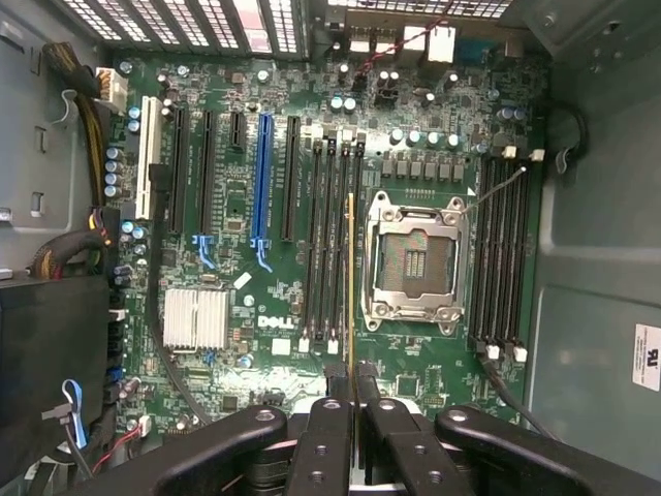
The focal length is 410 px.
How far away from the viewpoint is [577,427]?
24.8 centimetres

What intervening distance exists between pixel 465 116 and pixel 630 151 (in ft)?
0.365

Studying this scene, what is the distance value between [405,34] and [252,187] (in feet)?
0.488

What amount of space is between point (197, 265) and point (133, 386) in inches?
3.97

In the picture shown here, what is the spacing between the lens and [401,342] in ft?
1.000

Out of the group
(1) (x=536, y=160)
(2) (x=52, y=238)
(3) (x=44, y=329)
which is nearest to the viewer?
(3) (x=44, y=329)

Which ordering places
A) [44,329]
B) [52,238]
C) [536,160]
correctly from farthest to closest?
1. [536,160]
2. [52,238]
3. [44,329]

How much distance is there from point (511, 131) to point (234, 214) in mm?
215

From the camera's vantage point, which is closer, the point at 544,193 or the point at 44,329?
the point at 44,329

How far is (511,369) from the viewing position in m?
0.307

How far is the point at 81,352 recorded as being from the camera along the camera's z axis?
246 mm

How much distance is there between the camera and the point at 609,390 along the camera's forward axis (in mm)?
223

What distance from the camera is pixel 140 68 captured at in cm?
29.5

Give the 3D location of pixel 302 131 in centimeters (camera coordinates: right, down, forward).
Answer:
(-2.0, -8.9, 29.9)

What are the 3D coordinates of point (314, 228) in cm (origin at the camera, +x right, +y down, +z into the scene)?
(-1.1, -1.8, 29.9)

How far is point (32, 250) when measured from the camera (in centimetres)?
23.7

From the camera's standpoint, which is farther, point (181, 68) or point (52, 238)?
point (181, 68)

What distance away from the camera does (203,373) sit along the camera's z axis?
0.303 metres

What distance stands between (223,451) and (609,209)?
0.819 feet

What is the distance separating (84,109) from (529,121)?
12.39 inches

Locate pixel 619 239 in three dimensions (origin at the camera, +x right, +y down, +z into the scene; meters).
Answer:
(0.164, -0.008, 0.227)

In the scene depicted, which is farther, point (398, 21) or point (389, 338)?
point (389, 338)

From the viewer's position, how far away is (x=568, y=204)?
27.9 cm
